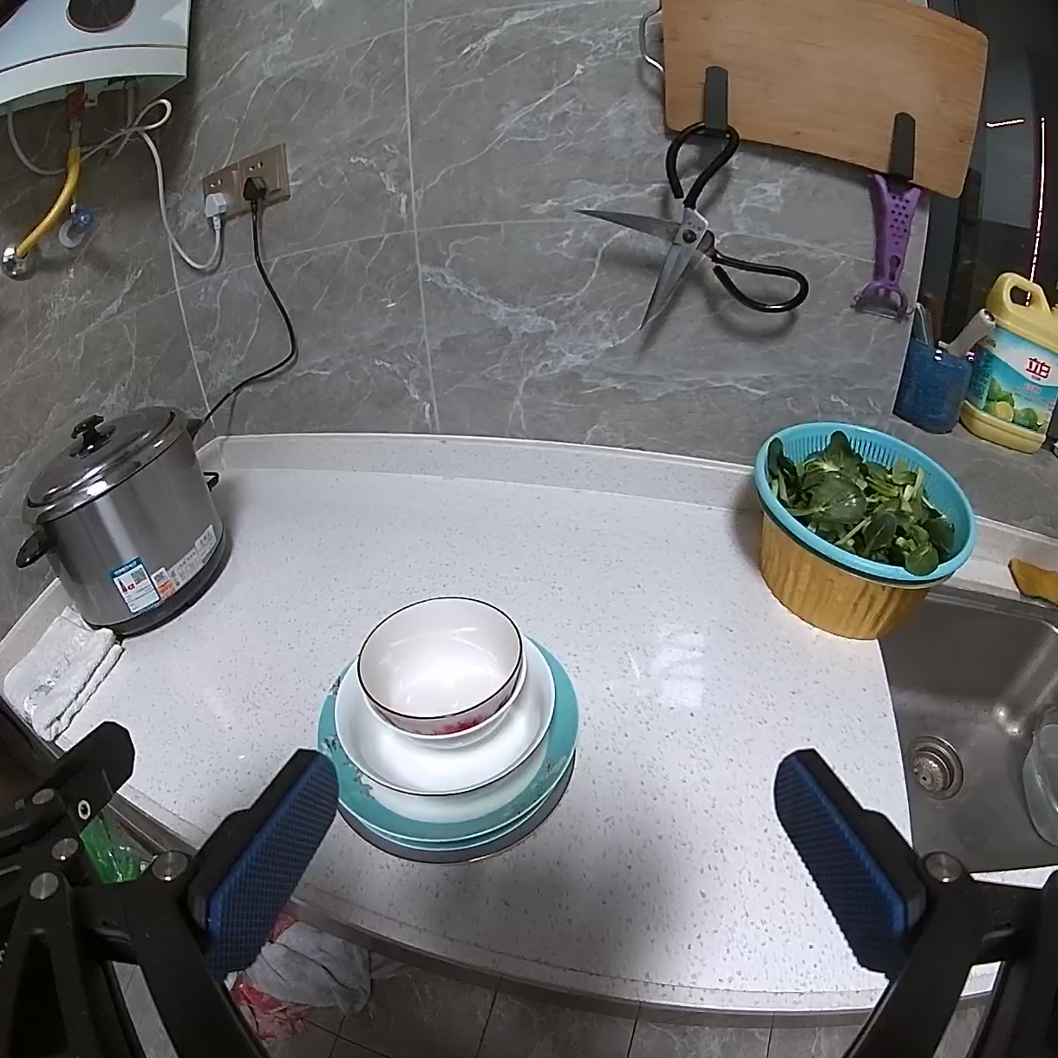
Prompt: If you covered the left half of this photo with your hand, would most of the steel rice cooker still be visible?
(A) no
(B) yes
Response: (A)

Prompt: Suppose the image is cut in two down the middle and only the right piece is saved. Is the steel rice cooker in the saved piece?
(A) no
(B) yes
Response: (A)

